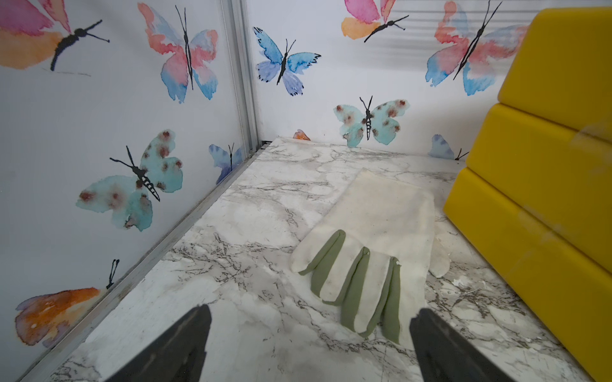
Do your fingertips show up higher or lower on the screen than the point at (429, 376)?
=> The fingertips are higher in the shot.
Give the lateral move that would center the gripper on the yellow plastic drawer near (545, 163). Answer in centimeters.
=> Roughly 20.2 cm to the right.
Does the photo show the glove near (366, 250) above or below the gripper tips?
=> In the photo, the glove near (366, 250) is above the gripper tips.
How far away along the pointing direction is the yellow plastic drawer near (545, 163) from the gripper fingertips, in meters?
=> Looks like 0.112 m.
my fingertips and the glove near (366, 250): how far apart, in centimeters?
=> Around 17.7 cm, I'd say.
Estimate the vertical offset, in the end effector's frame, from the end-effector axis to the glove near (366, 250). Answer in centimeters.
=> Go 8.4 cm down.
